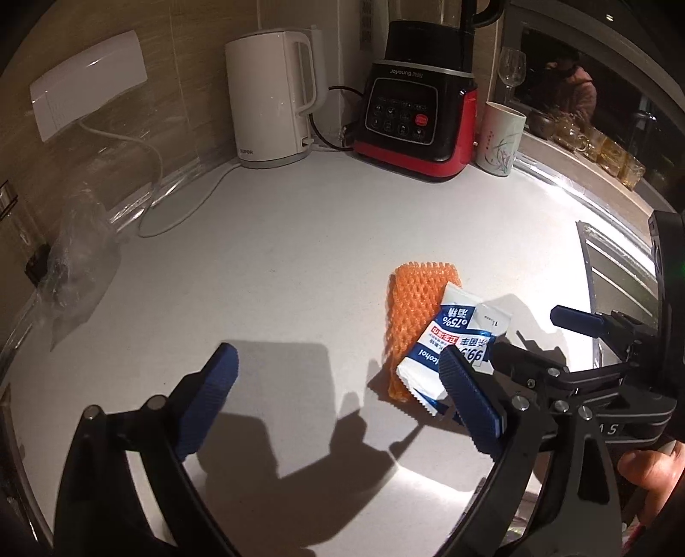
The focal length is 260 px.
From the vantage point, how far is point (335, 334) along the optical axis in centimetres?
22.0

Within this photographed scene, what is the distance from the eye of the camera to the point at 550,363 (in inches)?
3.81

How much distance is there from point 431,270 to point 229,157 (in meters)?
0.46

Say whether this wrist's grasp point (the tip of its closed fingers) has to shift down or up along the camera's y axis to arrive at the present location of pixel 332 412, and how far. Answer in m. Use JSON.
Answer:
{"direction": "down", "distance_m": 0.063}

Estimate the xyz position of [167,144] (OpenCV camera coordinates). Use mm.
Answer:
(-303, -240, 353)

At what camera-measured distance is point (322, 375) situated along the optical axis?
0.644ft

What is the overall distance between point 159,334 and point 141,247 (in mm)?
173

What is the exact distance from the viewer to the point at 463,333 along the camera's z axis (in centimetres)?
18.9

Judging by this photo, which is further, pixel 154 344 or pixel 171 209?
pixel 171 209

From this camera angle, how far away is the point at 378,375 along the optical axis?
0.20 meters

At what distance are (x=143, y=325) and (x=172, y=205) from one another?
23.8cm

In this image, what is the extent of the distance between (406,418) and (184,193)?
0.47 meters

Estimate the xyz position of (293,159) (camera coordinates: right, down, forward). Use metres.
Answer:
(-0.079, -0.214, 0.434)

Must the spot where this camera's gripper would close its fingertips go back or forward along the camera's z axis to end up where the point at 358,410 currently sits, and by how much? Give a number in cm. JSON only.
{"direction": "forward", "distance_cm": 4.6}

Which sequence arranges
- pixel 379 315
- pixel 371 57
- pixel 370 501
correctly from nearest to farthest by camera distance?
pixel 370 501, pixel 379 315, pixel 371 57

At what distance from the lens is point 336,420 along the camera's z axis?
0.17 meters

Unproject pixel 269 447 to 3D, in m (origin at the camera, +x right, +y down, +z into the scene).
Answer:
(-0.049, 0.121, 0.157)

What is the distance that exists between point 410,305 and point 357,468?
138mm

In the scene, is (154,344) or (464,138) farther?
(464,138)

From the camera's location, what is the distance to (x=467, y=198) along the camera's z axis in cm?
36.0

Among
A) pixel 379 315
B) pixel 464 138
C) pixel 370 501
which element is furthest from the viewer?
pixel 464 138

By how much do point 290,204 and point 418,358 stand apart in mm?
264

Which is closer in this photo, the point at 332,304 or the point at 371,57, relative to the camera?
the point at 332,304

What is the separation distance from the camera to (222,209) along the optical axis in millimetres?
351

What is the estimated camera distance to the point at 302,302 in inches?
9.55

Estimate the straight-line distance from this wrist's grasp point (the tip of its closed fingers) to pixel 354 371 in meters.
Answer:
0.08

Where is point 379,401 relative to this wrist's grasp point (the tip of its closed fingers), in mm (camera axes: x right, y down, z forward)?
(32, 57, 51)
